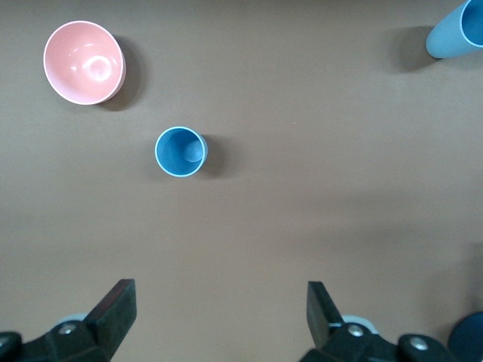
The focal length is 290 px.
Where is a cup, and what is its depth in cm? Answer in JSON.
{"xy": [179, 148], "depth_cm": 55.0}
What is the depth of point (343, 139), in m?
0.552
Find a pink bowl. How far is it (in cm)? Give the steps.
Pixel: (84, 64)
Endpoints: (84, 21), (84, 104)
Size in the image = 104 − 21 = 83 px
Physical size ≈ 13.7 cm
Depth = focal length × physical size / size in the image = 290 × 13.7 / 83 = 47.9 cm
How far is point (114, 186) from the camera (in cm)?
57.4
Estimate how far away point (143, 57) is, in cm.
53.6
